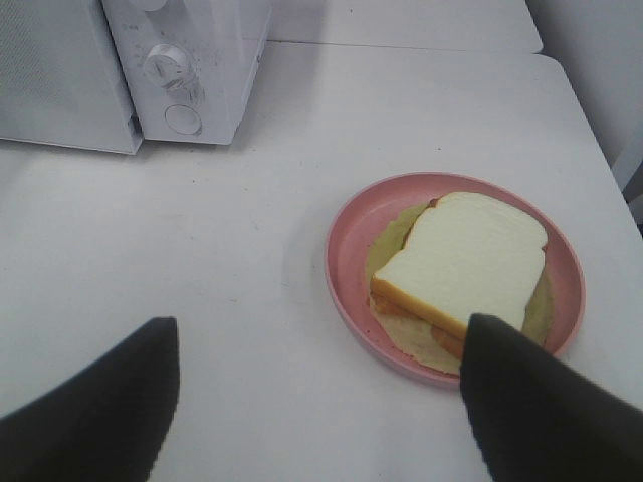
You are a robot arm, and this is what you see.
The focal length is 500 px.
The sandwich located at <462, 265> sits 38.4 centimetres from the camera.
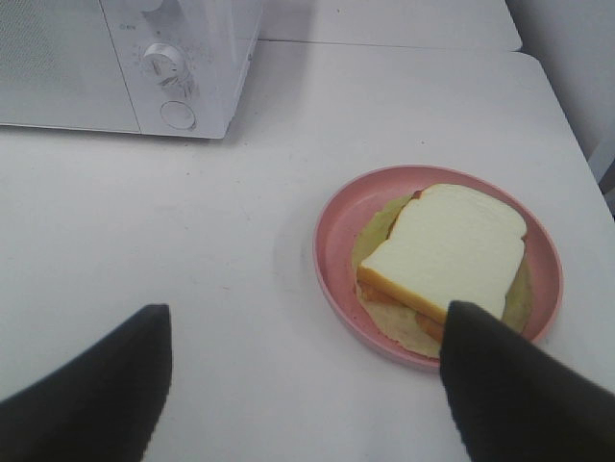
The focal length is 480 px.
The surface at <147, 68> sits 44.8 centimetres from the camera.
